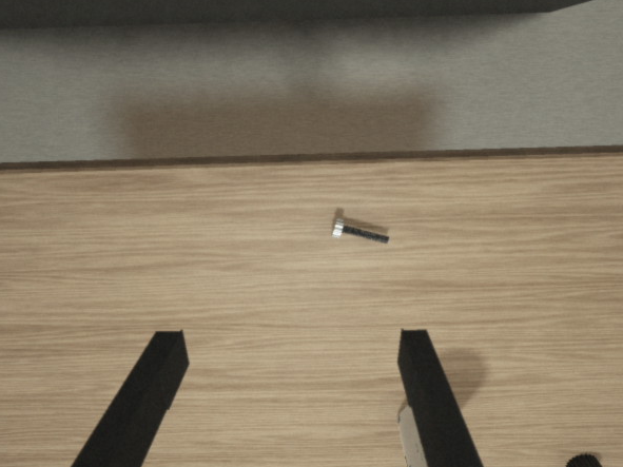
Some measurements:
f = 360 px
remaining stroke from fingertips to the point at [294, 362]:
12.8 cm.
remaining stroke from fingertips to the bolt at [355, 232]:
11.9 cm.
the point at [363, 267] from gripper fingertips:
13.9 cm.
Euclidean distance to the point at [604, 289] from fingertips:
26.9 cm.
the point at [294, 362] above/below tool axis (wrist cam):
Down 12.9 cm.
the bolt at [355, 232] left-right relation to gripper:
Right.
